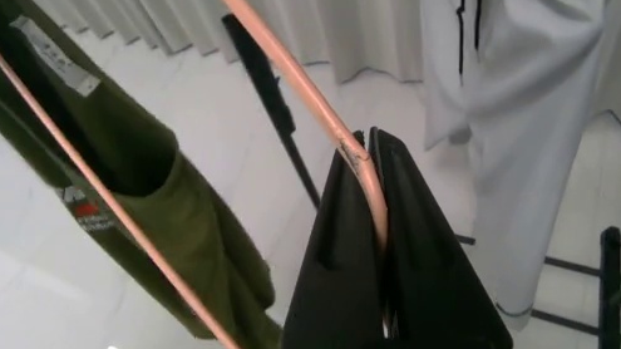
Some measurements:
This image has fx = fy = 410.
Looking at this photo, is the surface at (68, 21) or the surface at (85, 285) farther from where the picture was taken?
surface at (68, 21)
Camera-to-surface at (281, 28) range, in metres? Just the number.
1.59
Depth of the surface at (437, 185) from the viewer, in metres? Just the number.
1.23
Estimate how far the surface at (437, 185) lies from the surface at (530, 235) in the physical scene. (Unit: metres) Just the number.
0.74
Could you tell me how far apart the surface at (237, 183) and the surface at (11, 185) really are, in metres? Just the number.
1.00
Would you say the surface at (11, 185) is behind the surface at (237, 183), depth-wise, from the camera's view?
Yep.
